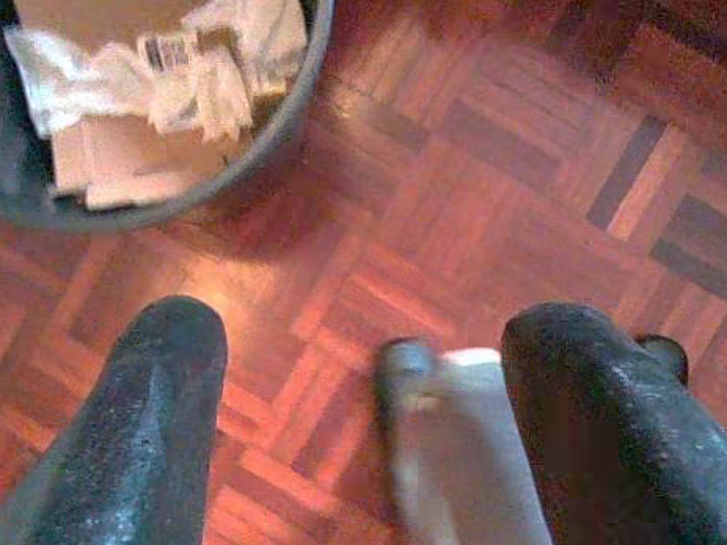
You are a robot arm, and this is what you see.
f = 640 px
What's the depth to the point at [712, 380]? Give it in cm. 65.0 cm
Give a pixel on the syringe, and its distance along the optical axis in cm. I can't tell, because I don't see any syringe.
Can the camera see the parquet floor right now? Yes
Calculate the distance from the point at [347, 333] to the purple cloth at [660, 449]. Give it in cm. This photo doesn't show any purple cloth.
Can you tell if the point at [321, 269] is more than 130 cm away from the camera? No
